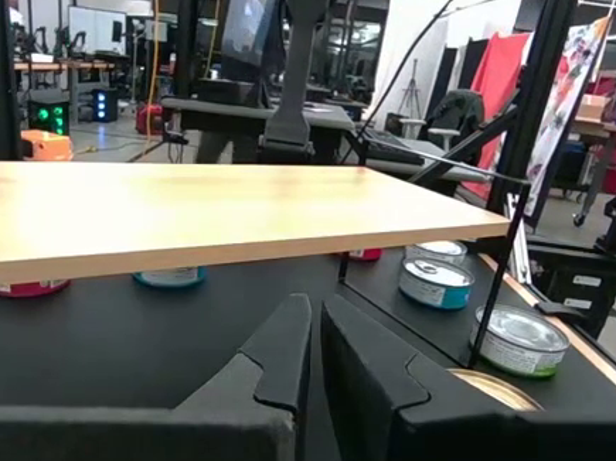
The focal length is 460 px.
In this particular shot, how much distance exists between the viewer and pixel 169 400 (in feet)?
1.086

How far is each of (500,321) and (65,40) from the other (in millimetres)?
4805

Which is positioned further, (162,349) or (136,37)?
(136,37)

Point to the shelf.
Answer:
(197, 217)

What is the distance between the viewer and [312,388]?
35.9 centimetres

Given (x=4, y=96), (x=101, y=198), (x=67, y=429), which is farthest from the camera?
(x=4, y=96)

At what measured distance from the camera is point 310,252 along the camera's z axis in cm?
25.9

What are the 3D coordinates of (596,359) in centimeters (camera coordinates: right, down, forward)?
(30.0, 13.6, 49.8)

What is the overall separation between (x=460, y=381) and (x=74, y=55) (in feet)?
16.452

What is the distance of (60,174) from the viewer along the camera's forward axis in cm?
28.9

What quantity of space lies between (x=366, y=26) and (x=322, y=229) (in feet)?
14.893

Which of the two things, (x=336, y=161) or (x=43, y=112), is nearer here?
(x=336, y=161)

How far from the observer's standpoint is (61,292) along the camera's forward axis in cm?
45.3

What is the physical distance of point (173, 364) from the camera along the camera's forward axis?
37.3 centimetres

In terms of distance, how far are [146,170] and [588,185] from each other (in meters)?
4.934

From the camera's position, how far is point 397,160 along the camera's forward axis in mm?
1105

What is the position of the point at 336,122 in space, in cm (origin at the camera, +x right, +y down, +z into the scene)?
(6.2, -24.7, 106.3)

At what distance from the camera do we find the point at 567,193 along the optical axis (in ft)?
15.240
